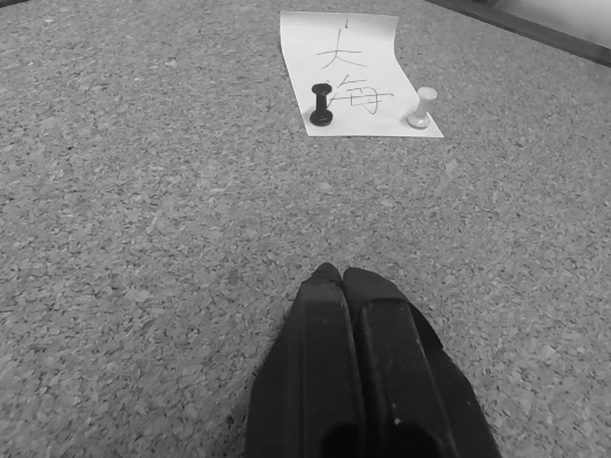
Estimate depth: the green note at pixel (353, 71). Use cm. 18.9 cm.
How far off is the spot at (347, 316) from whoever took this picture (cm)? 7.9 cm.
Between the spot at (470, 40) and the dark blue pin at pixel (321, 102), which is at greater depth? The spot at (470, 40).
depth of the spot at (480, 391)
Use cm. 9.7 cm.
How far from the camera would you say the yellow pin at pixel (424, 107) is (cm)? 16.0 cm.
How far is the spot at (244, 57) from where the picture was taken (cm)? 18.5 cm.
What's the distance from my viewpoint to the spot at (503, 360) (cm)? 10.3 cm.
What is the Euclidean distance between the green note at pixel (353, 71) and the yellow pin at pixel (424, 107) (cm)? 4.3 cm.
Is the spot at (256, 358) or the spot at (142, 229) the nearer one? The spot at (256, 358).
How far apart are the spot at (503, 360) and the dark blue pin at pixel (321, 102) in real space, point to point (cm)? 9.8 cm.
